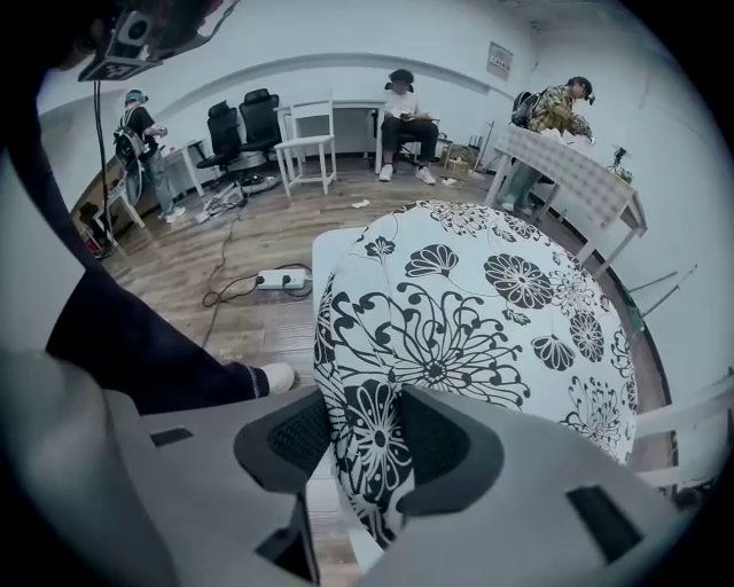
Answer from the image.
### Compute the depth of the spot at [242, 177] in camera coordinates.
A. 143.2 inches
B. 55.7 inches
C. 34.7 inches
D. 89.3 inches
B.

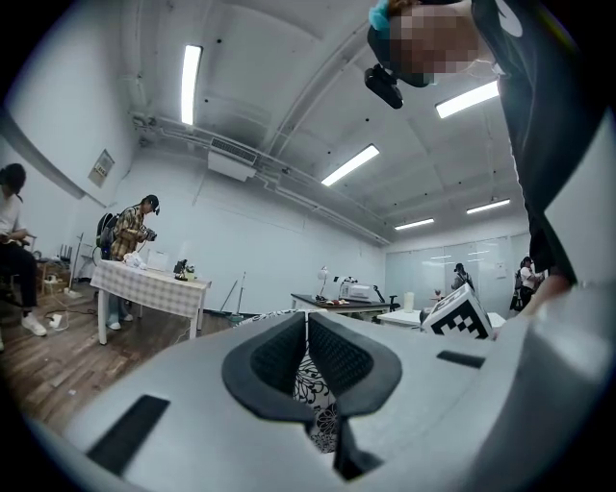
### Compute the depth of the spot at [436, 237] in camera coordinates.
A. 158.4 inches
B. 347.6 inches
A.

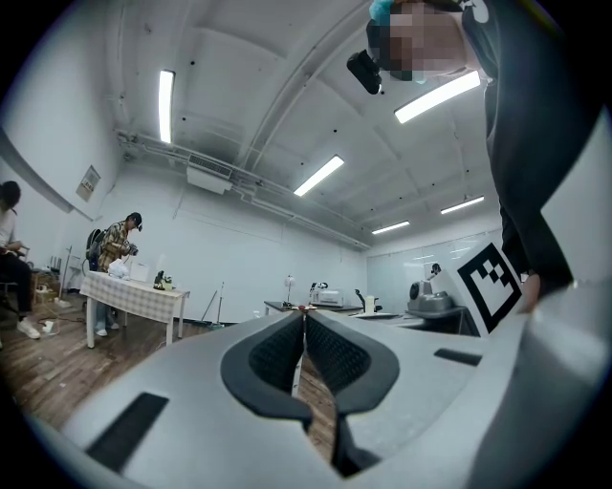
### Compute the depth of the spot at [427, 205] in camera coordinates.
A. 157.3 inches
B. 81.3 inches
A.

